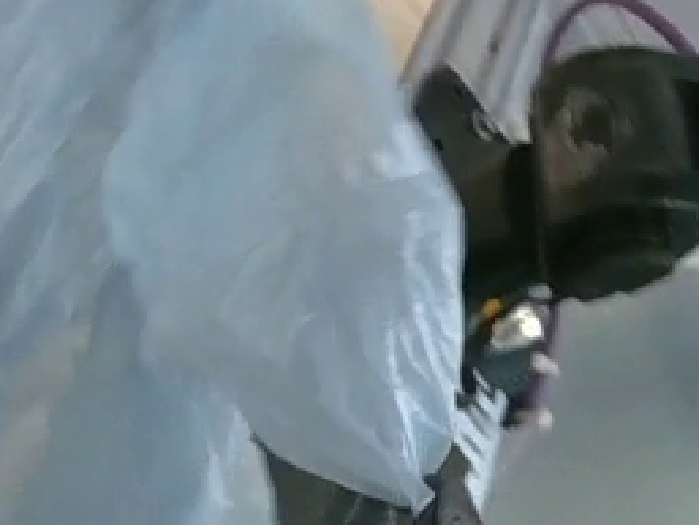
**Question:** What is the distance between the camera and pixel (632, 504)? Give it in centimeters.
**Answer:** 63.4 centimeters

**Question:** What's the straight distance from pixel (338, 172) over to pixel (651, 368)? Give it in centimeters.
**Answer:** 58.9 centimeters

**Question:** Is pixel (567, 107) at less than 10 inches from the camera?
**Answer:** no

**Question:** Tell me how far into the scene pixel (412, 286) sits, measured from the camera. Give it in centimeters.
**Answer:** 13.5 centimeters

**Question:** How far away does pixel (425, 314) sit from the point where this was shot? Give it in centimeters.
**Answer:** 13.5 centimeters

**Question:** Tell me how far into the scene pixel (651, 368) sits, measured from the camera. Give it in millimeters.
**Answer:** 696 millimeters

